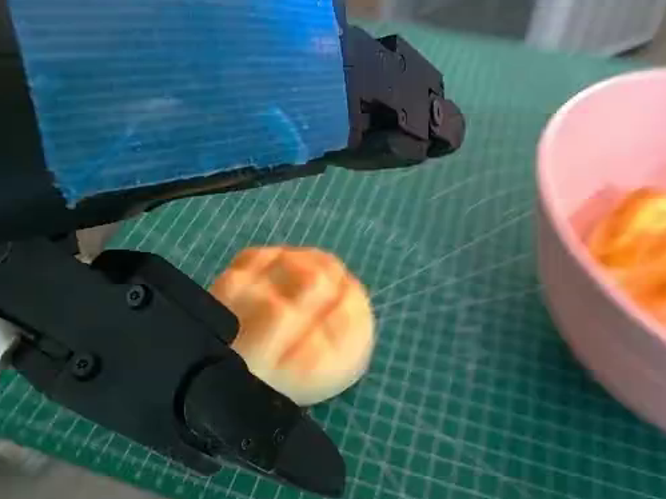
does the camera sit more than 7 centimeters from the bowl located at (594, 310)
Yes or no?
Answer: Yes
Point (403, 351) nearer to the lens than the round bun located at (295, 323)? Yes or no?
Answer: No
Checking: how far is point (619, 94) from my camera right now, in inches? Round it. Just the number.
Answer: 10
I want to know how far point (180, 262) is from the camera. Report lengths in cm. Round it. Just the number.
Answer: 29
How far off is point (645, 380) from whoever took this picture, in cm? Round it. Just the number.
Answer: 17
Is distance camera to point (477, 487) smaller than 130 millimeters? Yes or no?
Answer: No
